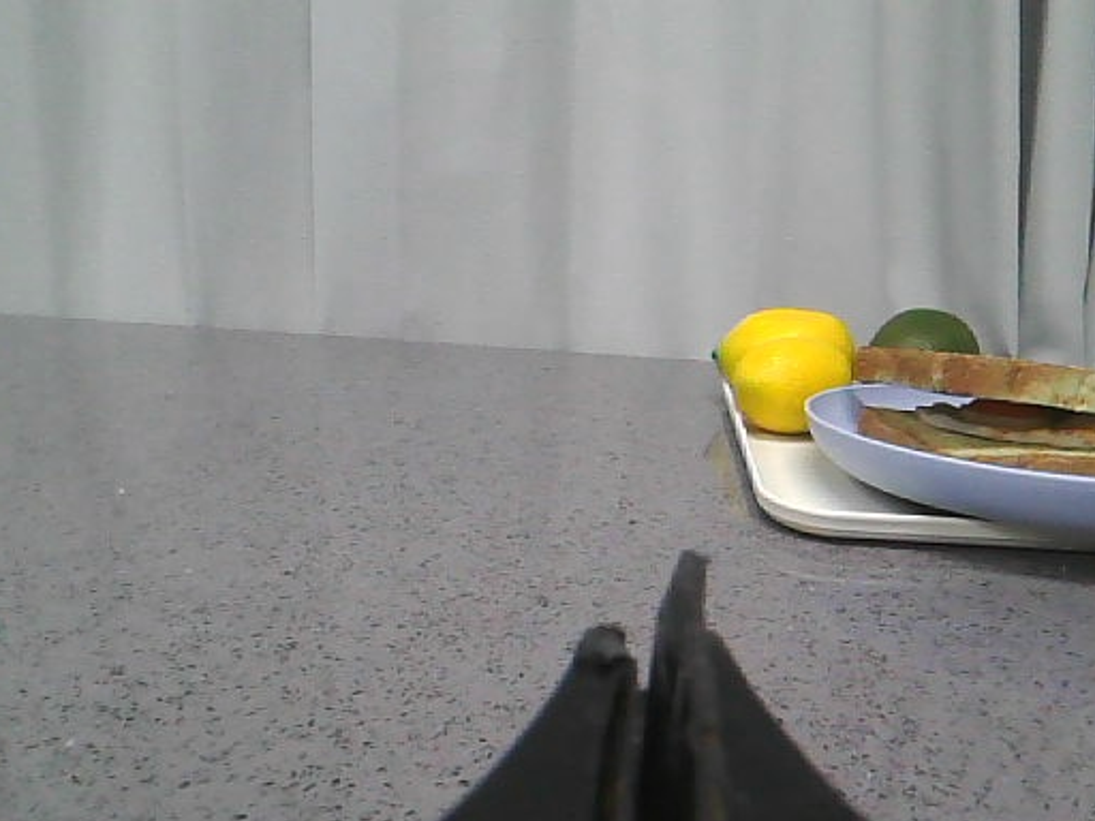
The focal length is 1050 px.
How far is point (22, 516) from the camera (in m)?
0.424
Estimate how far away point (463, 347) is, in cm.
77.3
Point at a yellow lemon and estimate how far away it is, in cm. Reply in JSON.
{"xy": [785, 370], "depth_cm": 57.8}
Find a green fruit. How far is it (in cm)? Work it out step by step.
Pixel: (927, 330)
Opposite edges: (881, 326), (975, 333)
Span in pixels = sqrt((975 - 881)^2 + (333 - 326)^2) = 94 px
True span: about 5.7 cm
Distance = focal length * true span / span in pixels = 1050 * 5.7 / 94 = 63.7 cm
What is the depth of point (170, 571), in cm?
38.4
